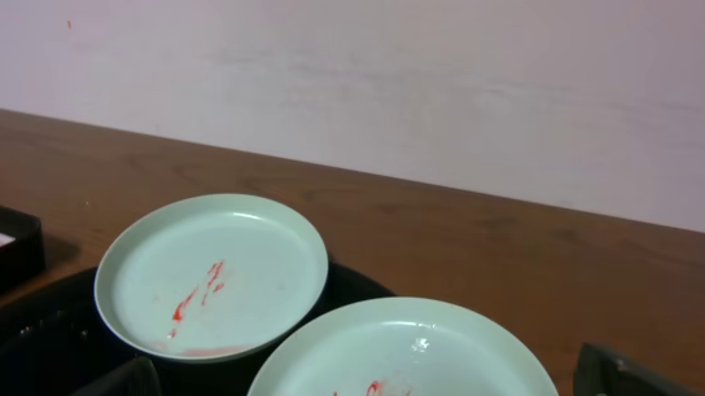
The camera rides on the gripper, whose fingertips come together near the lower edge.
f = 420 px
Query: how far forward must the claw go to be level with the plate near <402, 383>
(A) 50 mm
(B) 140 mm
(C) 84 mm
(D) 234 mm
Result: B
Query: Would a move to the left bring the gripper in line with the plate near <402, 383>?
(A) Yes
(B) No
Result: B
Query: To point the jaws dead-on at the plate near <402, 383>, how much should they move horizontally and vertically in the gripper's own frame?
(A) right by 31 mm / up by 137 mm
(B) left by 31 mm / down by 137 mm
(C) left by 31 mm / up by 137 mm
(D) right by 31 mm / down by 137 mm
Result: D
